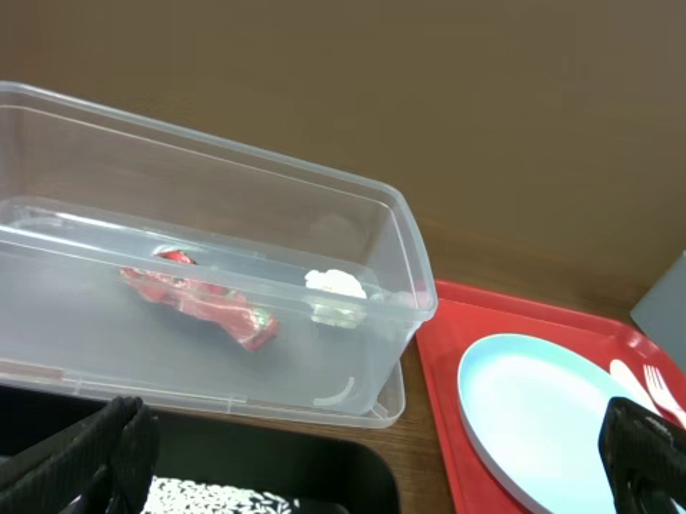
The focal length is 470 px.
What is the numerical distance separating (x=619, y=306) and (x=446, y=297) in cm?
28.4

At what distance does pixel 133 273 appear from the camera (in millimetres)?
229

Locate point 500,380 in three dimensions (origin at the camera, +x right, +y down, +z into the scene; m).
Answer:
(0.132, 0.103, 0.377)

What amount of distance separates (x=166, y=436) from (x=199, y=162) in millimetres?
223

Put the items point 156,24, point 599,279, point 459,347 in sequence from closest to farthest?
point 459,347
point 156,24
point 599,279

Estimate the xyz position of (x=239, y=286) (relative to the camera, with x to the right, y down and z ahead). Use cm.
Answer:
(-5.0, 1.4, 23.3)

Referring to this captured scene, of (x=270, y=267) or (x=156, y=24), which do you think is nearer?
(x=270, y=267)

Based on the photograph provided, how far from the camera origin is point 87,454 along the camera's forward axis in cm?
7.8

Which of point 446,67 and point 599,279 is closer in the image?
point 446,67

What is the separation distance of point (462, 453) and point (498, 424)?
44mm

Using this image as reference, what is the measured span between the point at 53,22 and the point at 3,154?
230 millimetres

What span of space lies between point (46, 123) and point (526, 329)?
0.454m

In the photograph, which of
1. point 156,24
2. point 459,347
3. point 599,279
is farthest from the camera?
point 599,279

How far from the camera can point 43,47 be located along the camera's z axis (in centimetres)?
52.2

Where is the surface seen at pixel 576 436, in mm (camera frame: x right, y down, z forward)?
(182, 140, 346)

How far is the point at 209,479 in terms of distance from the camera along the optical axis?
246 mm

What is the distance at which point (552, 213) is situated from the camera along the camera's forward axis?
632mm

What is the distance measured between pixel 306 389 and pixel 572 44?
1.632 ft

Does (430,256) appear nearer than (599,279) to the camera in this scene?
Yes

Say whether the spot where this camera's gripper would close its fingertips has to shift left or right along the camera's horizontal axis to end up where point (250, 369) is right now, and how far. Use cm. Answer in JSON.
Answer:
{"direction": "left", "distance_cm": 6.0}

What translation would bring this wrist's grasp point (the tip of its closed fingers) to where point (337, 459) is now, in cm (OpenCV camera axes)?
(-0.9, 7.3, 15.1)

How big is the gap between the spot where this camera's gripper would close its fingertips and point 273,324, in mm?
163

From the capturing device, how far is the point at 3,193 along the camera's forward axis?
37.6cm

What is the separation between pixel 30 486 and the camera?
67 millimetres

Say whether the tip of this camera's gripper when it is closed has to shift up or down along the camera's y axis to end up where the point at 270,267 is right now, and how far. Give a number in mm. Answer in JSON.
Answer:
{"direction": "up", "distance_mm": 24}

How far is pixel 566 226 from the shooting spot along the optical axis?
2.109 ft

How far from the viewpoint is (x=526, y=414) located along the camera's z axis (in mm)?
352
